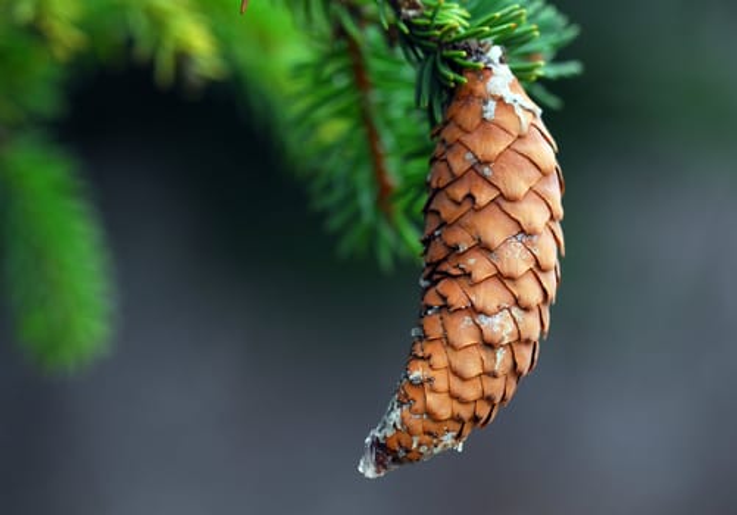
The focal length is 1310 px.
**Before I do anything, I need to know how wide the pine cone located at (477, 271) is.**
37 millimetres

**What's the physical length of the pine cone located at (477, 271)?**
110 millimetres

